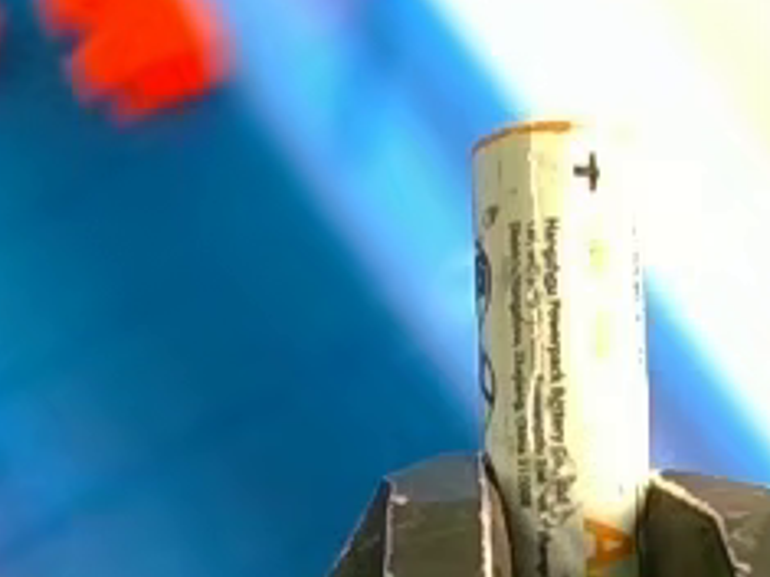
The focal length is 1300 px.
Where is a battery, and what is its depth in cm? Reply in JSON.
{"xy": [558, 391], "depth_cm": 10.2}
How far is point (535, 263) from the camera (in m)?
0.103
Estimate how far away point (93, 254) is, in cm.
22.8
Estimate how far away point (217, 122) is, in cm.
23.8
